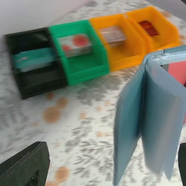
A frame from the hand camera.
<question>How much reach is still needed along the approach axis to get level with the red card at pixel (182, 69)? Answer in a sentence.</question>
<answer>The axial distance from the jaws to the red card at pixel (182, 69) is 10.4cm.</answer>
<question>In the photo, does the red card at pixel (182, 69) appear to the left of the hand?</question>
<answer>No.</answer>
